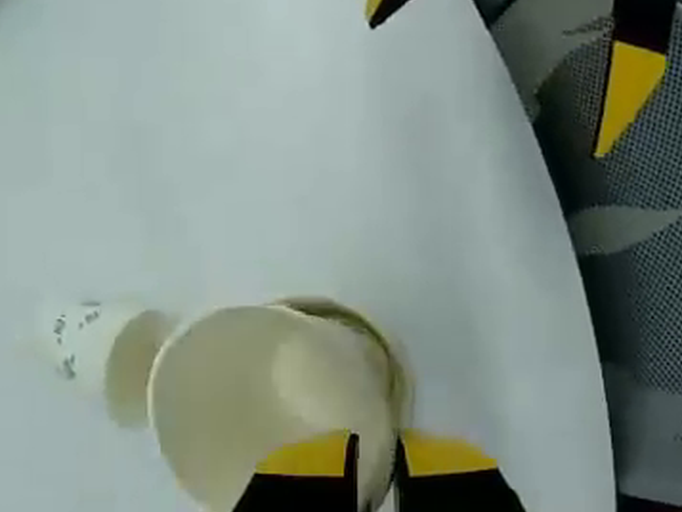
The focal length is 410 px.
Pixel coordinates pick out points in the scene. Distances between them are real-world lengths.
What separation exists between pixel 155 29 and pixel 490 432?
1.317 ft

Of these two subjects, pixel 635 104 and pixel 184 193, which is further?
pixel 184 193

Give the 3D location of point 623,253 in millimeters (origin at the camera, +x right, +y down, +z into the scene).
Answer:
(182, -1, 216)

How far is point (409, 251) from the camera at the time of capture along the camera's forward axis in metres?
0.243

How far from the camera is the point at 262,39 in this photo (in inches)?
10.66

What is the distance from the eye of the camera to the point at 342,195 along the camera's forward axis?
25.1 cm

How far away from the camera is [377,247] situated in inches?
9.64

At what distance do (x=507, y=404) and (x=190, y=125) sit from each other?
285 mm

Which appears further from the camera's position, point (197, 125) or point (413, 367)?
point (197, 125)

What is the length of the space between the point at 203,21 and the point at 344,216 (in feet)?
0.676

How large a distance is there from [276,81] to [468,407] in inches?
9.93

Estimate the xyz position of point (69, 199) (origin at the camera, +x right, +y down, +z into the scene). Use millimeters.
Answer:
(-220, -43, 272)

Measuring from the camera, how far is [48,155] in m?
0.281

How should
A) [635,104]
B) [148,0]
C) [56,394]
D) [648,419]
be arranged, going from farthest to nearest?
[148,0] → [56,394] → [648,419] → [635,104]

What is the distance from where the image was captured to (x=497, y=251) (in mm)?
238

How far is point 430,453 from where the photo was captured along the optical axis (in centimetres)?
9.1

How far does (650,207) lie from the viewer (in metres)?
0.189

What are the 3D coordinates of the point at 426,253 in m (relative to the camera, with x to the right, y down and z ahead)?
(0.052, -0.002, 0.242)

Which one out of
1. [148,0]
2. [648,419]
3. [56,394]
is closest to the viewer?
[648,419]

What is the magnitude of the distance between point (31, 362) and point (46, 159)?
174 millimetres

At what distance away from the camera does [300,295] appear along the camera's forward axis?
0.246m

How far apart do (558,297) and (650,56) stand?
165 millimetres

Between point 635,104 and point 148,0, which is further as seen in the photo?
point 148,0
